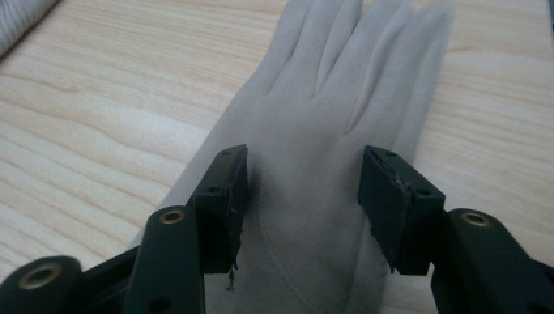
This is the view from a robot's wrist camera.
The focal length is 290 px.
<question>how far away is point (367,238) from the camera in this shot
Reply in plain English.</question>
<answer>I'd say 8.8 cm.</answer>
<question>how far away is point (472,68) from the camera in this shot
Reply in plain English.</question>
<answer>I'd say 14.7 cm.</answer>
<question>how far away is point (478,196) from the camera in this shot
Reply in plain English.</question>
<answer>I'd say 11.4 cm.</answer>
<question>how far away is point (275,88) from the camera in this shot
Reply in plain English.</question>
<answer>I'd say 12.0 cm.</answer>
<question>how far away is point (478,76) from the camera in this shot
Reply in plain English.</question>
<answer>I'd say 14.4 cm.</answer>
